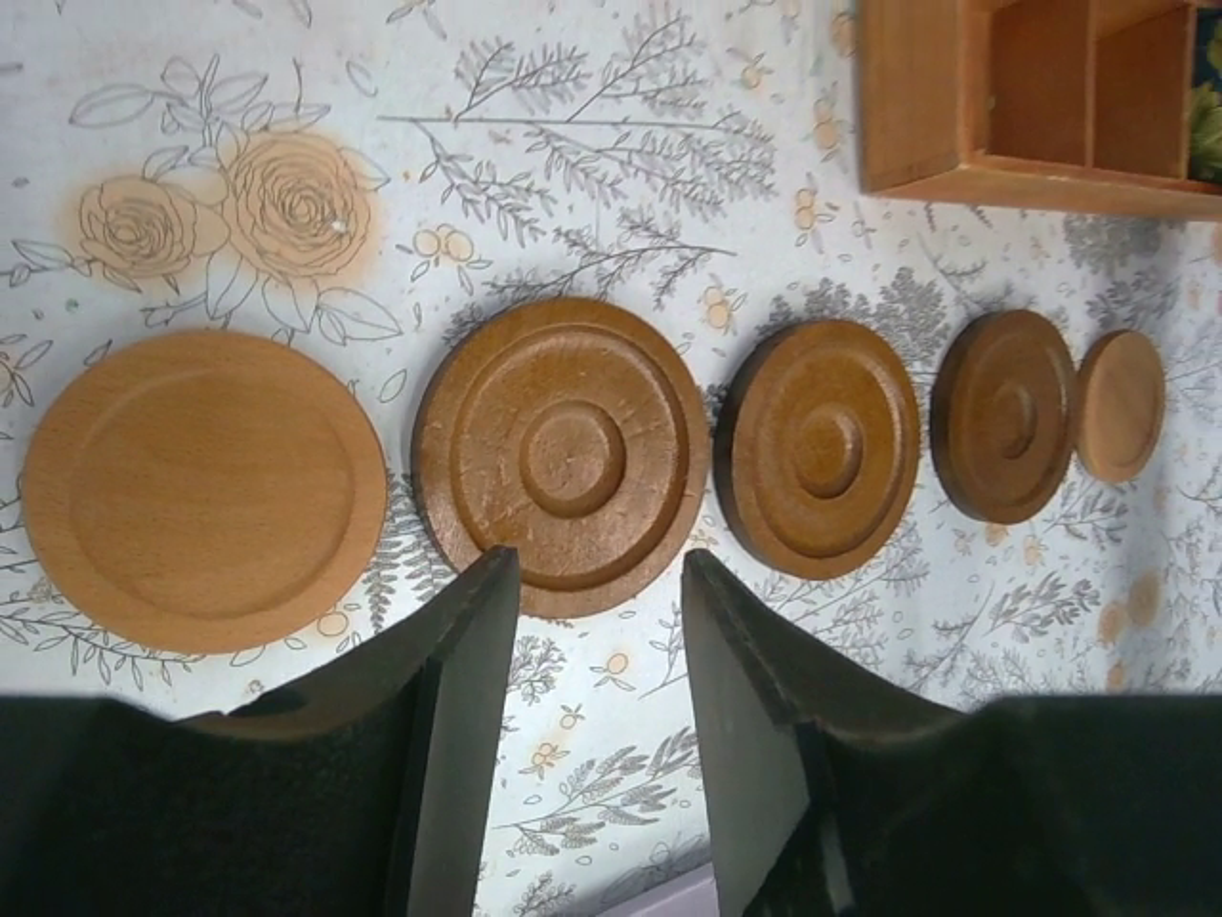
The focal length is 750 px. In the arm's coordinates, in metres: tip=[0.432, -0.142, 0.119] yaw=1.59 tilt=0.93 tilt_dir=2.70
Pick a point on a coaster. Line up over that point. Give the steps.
Coaster: at (205, 472)
Where the gripper would land: (444, 509)
Offset right in the image ≈ -0.066 m
Offset up in the image ≈ 0.014 m
Image right, in the arm's axes = (cos(yaw), sin(yaw)) = (cos(1.59), sin(1.59)) = (-0.019, 1.000)
Image up, in the arm's axes = (-sin(yaw), cos(yaw)) = (-1.000, -0.019)
Move = offset right × image right + offset up × image up = -0.066 × (-0.019, 1.000) + 0.014 × (-1.000, -0.019) = (-0.013, -0.066) m
New position = tip + move = (0.432, -0.142) + (-0.013, -0.066) = (0.419, -0.208) m
Distance to move = √((-0.013)² + (-0.066)²) = 0.067 m
Already lined up (within 0.02 m)? 0.067 ≥ 0.02, so no
